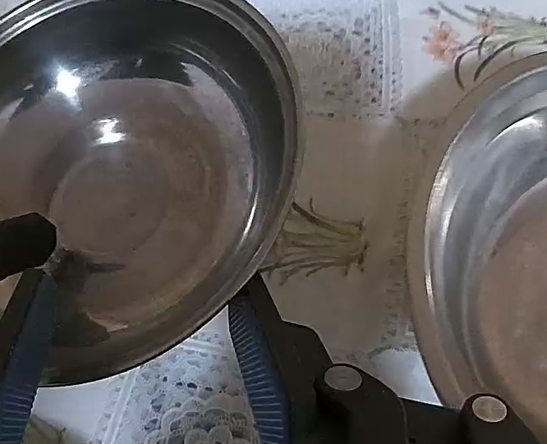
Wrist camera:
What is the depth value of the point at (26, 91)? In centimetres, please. 17.2 cm.
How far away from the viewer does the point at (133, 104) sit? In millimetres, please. 177 mm.
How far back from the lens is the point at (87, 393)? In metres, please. 0.193 m.
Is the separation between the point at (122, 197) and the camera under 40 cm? Yes.
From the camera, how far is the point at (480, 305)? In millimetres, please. 185 mm.
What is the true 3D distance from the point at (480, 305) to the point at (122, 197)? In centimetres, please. 14.3 cm.
